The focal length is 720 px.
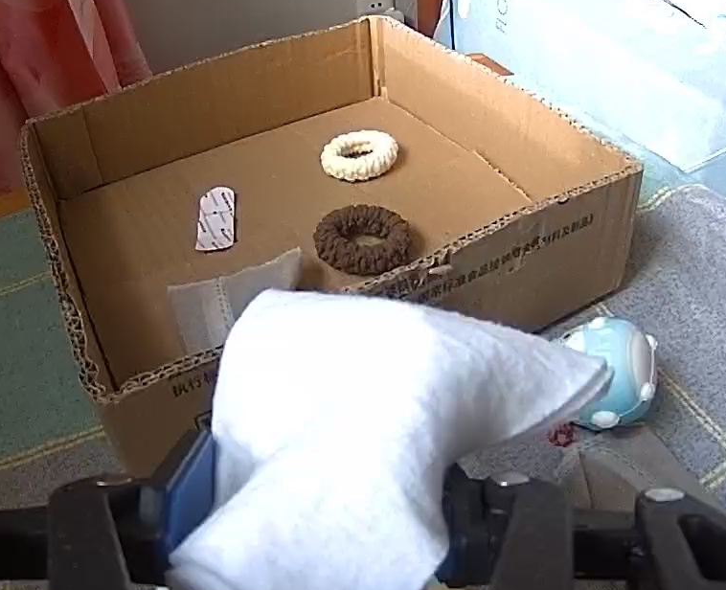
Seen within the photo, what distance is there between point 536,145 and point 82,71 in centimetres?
63.5

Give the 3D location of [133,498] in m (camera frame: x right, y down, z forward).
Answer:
(-0.034, 0.030, 0.099)

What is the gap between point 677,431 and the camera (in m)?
0.292

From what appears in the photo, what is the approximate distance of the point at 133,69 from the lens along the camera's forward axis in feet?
3.162

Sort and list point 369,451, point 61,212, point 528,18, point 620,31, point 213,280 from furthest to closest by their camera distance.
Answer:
point 528,18, point 620,31, point 61,212, point 213,280, point 369,451

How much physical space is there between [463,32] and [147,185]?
91.1cm

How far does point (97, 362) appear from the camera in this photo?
9.34 inches

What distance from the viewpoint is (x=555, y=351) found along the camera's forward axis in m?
0.142

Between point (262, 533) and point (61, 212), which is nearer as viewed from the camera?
point (262, 533)

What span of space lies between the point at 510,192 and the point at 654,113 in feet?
1.854

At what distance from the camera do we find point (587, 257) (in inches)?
12.38

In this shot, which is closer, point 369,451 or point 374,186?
point 369,451

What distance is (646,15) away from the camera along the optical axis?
3.158 ft

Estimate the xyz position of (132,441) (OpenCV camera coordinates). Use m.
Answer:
(-0.078, 0.050, 0.232)

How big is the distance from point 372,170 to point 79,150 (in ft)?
0.588

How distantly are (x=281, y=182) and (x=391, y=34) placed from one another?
0.430 ft

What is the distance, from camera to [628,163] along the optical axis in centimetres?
30.7

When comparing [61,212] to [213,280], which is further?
[61,212]

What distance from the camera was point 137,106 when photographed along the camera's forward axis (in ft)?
1.366

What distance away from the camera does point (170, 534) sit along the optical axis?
0.101m

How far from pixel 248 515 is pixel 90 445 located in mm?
221

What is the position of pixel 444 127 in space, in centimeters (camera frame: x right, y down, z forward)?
(5.3, -10.6, 44.6)

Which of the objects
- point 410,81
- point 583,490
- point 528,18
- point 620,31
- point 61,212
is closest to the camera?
point 583,490
